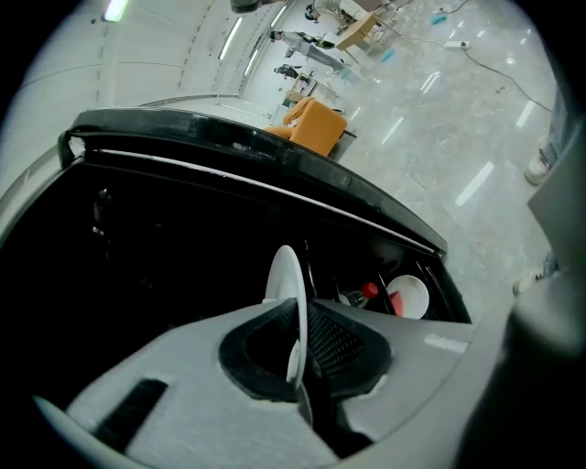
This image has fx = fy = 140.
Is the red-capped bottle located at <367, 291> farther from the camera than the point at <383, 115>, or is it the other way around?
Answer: The point at <383, 115>.
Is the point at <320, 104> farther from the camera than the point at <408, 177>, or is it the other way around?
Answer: The point at <320, 104>.
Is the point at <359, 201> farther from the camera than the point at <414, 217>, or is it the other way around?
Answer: The point at <414, 217>.
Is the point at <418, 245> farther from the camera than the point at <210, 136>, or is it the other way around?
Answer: The point at <418, 245>.
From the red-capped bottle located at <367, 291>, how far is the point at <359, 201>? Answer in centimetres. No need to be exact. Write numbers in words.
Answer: Nineteen centimetres.
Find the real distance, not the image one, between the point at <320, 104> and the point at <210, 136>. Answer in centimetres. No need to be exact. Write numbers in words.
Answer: One hundred twenty-six centimetres.
